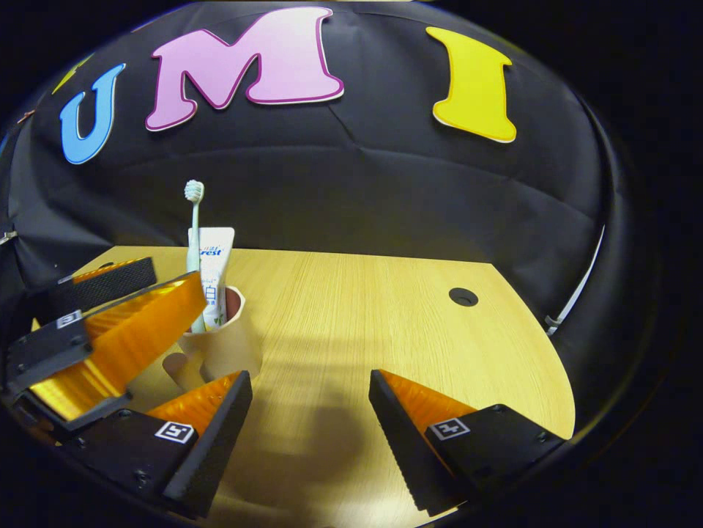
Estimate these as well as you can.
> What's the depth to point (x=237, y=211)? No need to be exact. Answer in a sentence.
Point (x=237, y=211) sits 0.42 metres from the camera.
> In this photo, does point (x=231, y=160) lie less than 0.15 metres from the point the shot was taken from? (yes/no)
no
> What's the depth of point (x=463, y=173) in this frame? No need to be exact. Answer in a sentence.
Relative to the camera, point (x=463, y=173) sits at a depth of 0.37 metres.
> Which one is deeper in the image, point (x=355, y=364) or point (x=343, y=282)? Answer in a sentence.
Of point (x=343, y=282) and point (x=355, y=364), the one farther from the camera is point (x=343, y=282).
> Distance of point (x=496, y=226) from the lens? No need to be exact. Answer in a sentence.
The distance between the lens and point (x=496, y=226) is 0.44 metres.
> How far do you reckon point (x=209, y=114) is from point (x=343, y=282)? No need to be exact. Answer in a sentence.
The distance from point (x=209, y=114) to point (x=343, y=282) is 0.41 metres.
